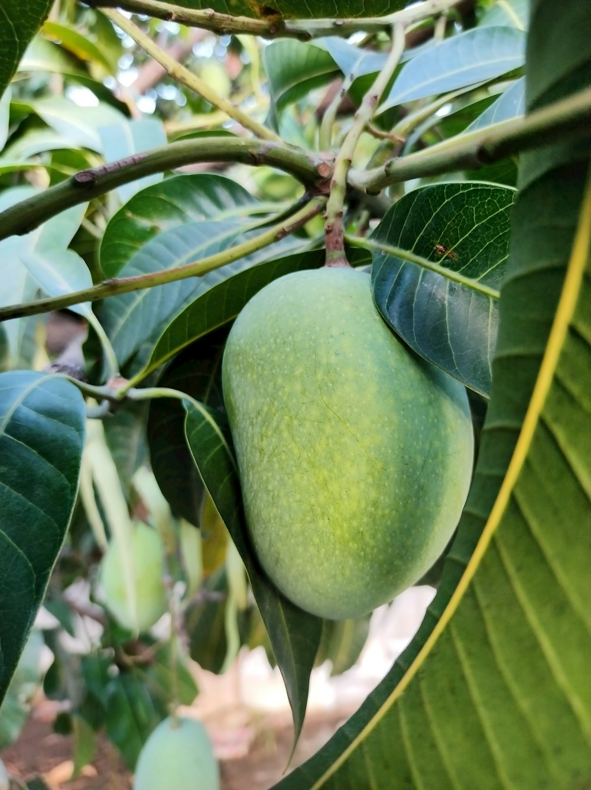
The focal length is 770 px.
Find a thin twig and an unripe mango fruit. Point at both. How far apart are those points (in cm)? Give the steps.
Thin twig: pixel (350, 148), depth: about 24.8 cm
Unripe mango fruit: pixel (341, 444), depth: about 21.7 cm
Difference in the image plane: about 9.3 cm
Depth difference = 24.8 - 21.7 = 3.1 cm
Distance = sqrt(difference in the image plane^2 + depth difference^2) = sqrt(9.3^2 + 3.1^2) = 9.8 cm
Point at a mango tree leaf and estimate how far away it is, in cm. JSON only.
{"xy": [266, 596], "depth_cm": 24.6}
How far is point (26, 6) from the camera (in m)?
0.18
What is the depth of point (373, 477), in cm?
21.7
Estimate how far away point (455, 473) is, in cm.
23.4
